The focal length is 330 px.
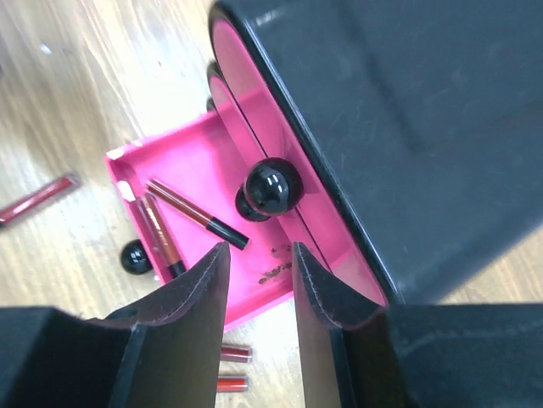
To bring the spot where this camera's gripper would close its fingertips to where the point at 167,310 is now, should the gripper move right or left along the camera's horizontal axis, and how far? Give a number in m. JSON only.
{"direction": "left", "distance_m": 0.019}

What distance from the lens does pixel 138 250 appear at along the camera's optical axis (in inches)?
10.59

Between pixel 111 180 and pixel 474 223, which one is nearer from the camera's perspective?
pixel 474 223

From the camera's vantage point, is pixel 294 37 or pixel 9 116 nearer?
pixel 294 37

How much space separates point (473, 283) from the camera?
1.207 ft

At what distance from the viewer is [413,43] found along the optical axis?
166 mm

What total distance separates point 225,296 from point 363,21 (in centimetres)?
14.4

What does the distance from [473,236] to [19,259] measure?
1.113 feet

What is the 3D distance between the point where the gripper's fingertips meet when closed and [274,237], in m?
0.16

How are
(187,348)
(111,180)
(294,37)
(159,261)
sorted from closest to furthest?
(187,348)
(294,37)
(159,261)
(111,180)

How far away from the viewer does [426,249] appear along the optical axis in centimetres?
15.6

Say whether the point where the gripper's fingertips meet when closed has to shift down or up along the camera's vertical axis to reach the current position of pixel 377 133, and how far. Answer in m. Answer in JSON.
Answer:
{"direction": "up", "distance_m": 0.054}

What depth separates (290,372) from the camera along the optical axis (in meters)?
0.32

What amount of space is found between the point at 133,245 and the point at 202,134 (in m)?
0.12

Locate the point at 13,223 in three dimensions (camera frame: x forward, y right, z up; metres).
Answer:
(0.283, -0.224, -0.015)

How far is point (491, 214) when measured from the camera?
0.17 meters

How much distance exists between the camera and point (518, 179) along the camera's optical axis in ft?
0.57

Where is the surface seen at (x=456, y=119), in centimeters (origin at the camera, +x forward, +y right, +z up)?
(16.7, 9.2, 4.4)

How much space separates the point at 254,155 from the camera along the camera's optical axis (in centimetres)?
23.0

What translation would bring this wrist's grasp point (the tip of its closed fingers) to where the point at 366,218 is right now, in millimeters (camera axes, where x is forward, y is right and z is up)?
(2, 48, 14)

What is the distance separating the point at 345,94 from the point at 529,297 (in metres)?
0.38

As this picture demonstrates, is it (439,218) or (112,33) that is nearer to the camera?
(439,218)

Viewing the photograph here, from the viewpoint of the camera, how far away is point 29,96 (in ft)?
0.97

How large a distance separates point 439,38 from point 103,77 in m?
0.29

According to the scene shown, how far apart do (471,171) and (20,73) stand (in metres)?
0.37

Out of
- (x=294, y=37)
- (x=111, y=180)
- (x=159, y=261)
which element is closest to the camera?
(x=294, y=37)

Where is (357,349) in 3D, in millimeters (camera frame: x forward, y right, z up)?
(46, 12, -20)
